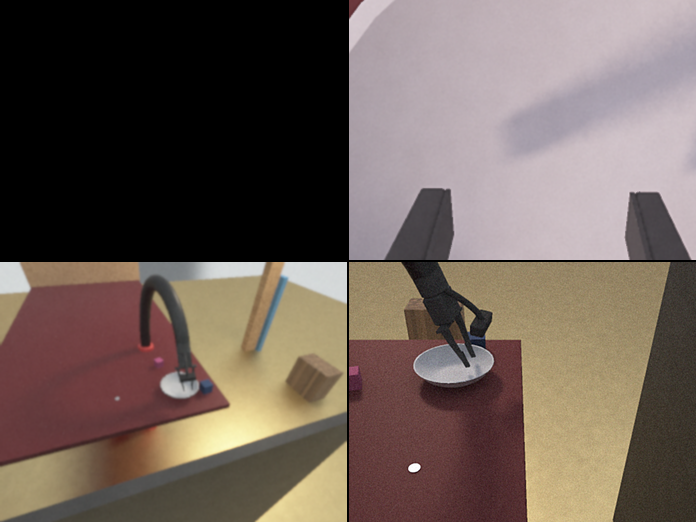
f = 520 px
Determine the distance from the surface at (580, 18) to the bowl located at (596, 97).
1.9 cm
What is the depth value of the surface at (554, 150)?
11.1 cm
hey which is further back, the surface at (580, 18) or the surface at (512, 193)
the surface at (512, 193)
What depth would a depth sensor at the camera report for the surface at (551, 172)?
11.3 cm
Depth to the bowl located at (596, 97), please.
10.5 cm
The surface at (372, 180) — depth?
9.8 cm
distance from camera to the surface at (472, 104)?
10.0 cm
Estimate depth: the surface at (673, 45).
9.8 cm
